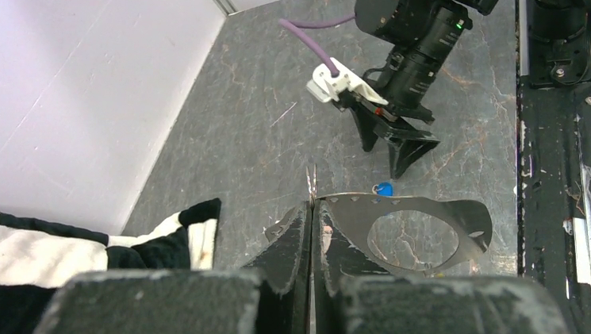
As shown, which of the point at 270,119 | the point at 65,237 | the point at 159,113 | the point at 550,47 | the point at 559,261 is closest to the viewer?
the point at 559,261

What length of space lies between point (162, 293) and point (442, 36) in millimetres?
367

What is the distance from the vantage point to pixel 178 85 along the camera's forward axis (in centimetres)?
87.4

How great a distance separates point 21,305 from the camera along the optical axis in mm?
395

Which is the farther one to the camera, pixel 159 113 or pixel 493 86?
pixel 159 113

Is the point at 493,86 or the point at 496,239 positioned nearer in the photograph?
the point at 496,239

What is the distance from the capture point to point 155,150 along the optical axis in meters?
0.806

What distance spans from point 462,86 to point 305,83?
0.291m

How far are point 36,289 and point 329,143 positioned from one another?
42.8 cm

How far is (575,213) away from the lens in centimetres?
35.5

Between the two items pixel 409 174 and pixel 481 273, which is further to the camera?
pixel 409 174

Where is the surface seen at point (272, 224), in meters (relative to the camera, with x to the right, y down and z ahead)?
(-0.036, 0.092, 0.547)

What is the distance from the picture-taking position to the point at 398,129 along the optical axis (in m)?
0.356

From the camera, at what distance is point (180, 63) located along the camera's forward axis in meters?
0.879

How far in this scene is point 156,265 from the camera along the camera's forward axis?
1.722 feet

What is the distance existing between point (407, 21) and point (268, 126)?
39.2cm

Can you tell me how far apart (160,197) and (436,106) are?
552mm

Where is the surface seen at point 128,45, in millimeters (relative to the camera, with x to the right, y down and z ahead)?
(-364, -266, 769)

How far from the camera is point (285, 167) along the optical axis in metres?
0.593

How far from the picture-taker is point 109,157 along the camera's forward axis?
0.738 meters

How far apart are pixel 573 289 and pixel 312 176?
0.357m

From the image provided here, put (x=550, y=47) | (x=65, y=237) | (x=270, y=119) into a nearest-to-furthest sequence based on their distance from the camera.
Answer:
(x=550, y=47)
(x=65, y=237)
(x=270, y=119)

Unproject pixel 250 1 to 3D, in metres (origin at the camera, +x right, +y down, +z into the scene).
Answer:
(-0.125, -0.459, 0.958)
